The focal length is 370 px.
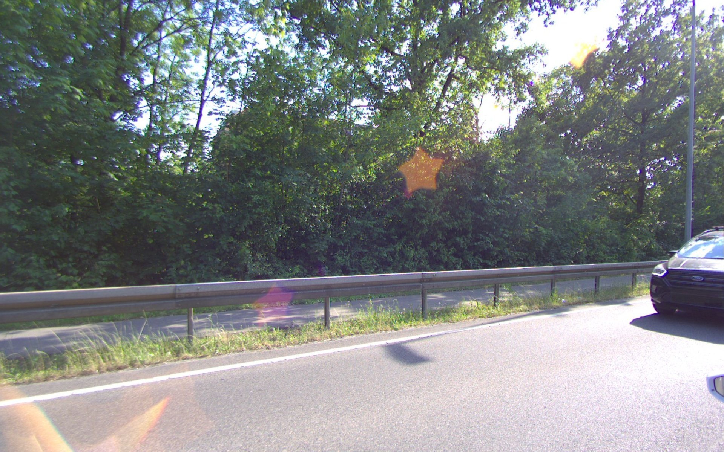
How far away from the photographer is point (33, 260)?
6706 millimetres

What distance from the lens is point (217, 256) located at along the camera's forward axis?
8.39 metres

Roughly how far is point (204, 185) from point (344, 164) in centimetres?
391

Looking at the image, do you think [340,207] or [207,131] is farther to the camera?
[340,207]

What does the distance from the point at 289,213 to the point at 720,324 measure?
8.68 meters

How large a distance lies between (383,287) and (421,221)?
17.6ft

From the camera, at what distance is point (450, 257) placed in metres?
11.7

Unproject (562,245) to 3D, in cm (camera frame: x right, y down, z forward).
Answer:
(831, 69, 1557)

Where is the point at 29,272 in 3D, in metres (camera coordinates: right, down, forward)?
(-5.92, 0.75, 6.54)

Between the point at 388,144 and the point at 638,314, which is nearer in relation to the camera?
the point at 638,314

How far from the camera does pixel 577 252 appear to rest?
15.5 meters

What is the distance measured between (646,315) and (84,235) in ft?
36.4

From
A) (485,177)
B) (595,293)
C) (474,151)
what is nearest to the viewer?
(595,293)

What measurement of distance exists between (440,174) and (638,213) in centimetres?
1560

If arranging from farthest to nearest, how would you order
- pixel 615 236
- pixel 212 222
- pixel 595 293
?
pixel 615 236 → pixel 595 293 → pixel 212 222

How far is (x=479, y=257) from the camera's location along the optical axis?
484 inches

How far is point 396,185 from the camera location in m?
11.4

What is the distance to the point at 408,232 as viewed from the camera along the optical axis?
37.8 feet

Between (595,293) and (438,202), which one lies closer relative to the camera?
(595,293)

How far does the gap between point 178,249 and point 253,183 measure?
7.16 ft

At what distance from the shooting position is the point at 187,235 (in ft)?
27.1

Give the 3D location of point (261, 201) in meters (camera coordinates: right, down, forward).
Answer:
(-2.36, -0.59, 8.46)

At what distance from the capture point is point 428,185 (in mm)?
11075
